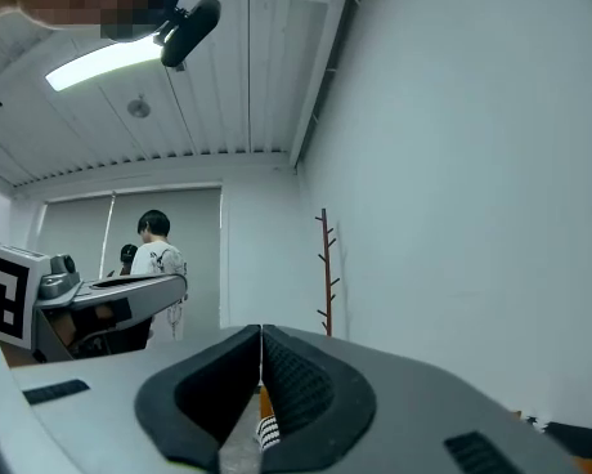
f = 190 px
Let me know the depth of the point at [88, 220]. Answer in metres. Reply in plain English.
The z-distance from the camera to the point at [88, 220] is 1.90m.
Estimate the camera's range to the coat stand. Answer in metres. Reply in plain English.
From where the picture was taken, the coat stand is about 1.47m away.
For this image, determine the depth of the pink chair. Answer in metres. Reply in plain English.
There isn't a pink chair in this view.
